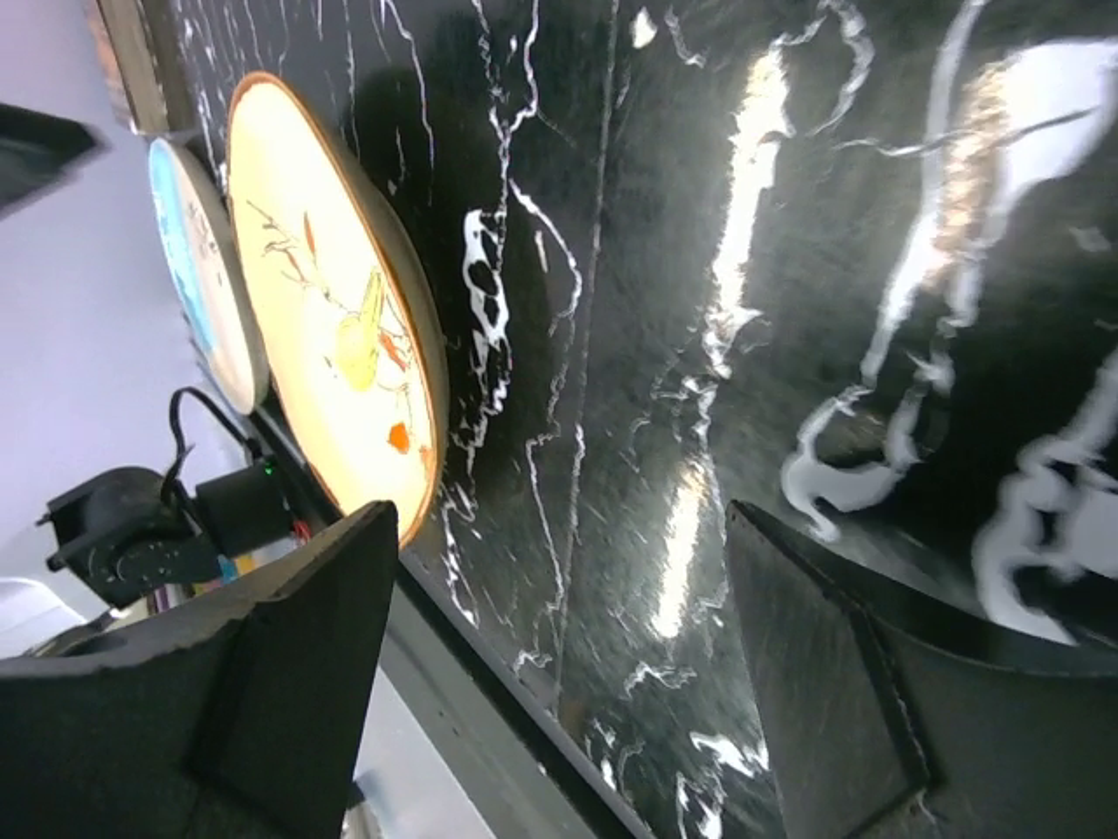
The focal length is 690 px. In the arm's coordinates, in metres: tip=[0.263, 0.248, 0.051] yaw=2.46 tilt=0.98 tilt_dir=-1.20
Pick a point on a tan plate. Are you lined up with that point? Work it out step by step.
Tan plate: at (339, 296)
Where the gripper would land if lowered vertically: (688, 459)
Error right in the picture ≈ -0.193 m
Error up in the picture ≈ 0.004 m
Picture right, in the arm's axes = (cos(yaw), sin(yaw)) = (cos(2.46), sin(2.46)) = (-0.777, 0.630)
Picture up, in the arm's axes = (-sin(yaw), cos(yaw)) = (-0.630, -0.777)
Move = error right × picture right + error up × picture up = -0.193 × (-0.777, 0.630) + 0.004 × (-0.630, -0.777) = (0.147, -0.125) m
Target = tip + move = (0.263, 0.248) + (0.147, -0.125) = (0.410, 0.123) m
Length of the move = √(0.147² + (-0.125)²) = 0.193 m
Lined up (within 0.02 m)? 0.193 ≥ 0.02, so no
